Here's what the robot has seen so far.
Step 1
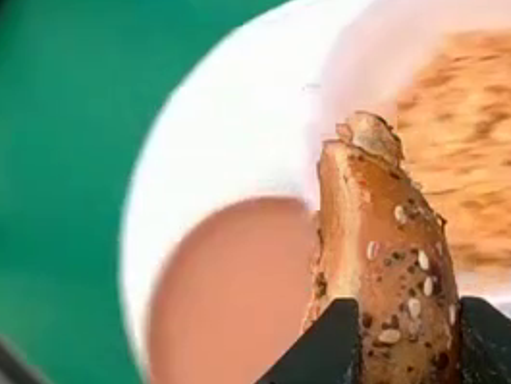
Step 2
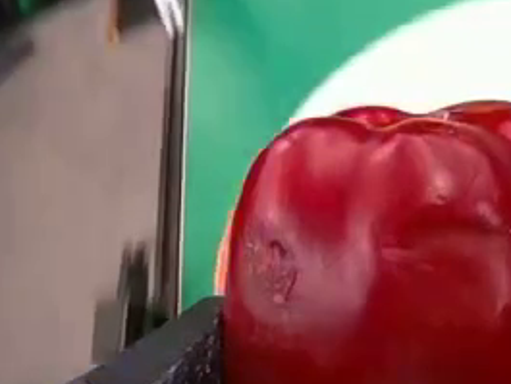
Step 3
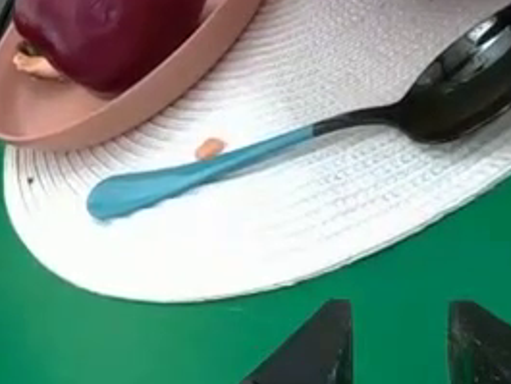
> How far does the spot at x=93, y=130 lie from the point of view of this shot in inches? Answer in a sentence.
The estimated depth of the spot at x=93, y=130 from the camera is 11.9 in.
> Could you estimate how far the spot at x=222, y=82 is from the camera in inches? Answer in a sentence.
The range from the camera to the spot at x=222, y=82 is 11.3 in.
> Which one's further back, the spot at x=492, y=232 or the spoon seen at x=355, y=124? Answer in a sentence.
When the spot at x=492, y=232 and the spoon seen at x=355, y=124 are compared by camera distance, the farther is the spoon seen at x=355, y=124.
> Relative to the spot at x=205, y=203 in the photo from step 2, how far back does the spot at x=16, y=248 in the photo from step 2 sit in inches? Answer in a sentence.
The depth gap between the spot at x=205, y=203 in the photo from step 2 and the farther spot at x=16, y=248 in the photo from step 2 is 57.4 in.
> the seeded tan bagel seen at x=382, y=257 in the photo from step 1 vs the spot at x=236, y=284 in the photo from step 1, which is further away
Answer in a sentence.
In terms of distance to the camera, between the seeded tan bagel seen at x=382, y=257 in the photo from step 1 and the spot at x=236, y=284 in the photo from step 1 the larger belongs to the spot at x=236, y=284 in the photo from step 1.
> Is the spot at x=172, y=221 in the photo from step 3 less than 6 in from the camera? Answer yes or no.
No.
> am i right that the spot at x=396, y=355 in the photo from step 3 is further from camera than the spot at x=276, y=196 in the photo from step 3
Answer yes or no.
No.
